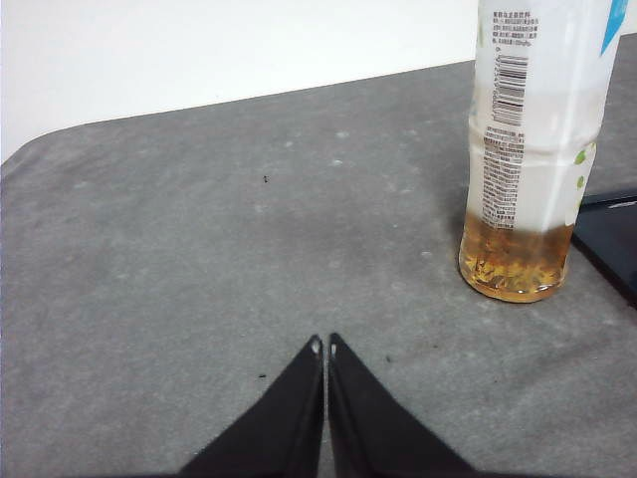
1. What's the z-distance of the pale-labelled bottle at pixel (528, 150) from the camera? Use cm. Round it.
21
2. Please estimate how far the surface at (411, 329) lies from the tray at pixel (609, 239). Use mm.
154
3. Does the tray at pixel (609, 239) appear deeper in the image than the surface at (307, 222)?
No.
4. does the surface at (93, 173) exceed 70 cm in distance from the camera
No.
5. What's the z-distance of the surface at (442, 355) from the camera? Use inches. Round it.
10
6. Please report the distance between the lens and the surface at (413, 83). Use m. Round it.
0.64
